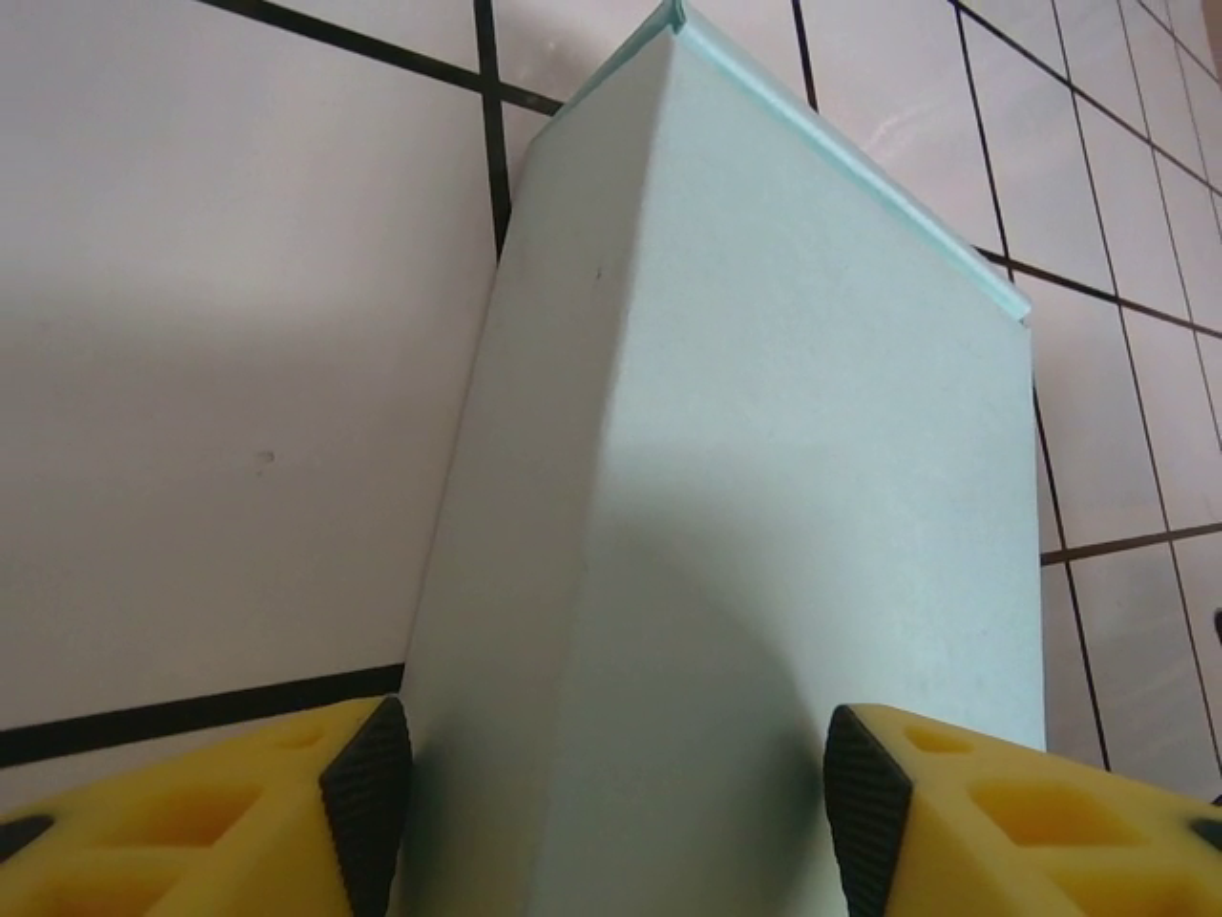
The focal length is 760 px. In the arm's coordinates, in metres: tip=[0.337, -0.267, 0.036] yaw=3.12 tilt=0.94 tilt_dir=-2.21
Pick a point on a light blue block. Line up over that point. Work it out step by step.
Light blue block: pixel (739, 511)
Where the gripper would land: (618, 737)
Error right in the picture ~ 0.010 m
Error up in the picture ~ 0.028 m
Picture right, in the arm's axes = (cos(yaw), sin(yaw)) = (cos(3.12), sin(3.12)) = (-1.000, 0.022)
Picture up, in the arm's axes = (-sin(yaw), cos(yaw)) = (-0.022, -1.000)
Move = error right * picture right + error up * picture up = 0.010 * (-1.000, 0.022) + 0.028 * (-0.022, -1.000) = (-0.011, -0.028) m
New position = tip + move = (0.337, -0.267) + (-0.011, -0.028) = (0.326, -0.295) m
Length of the move = sqrt((-0.011)**2 + (-0.028)**2) = 0.030 m
Lined up already (within 0.02 m)? 0.030 >= 0.02, so no
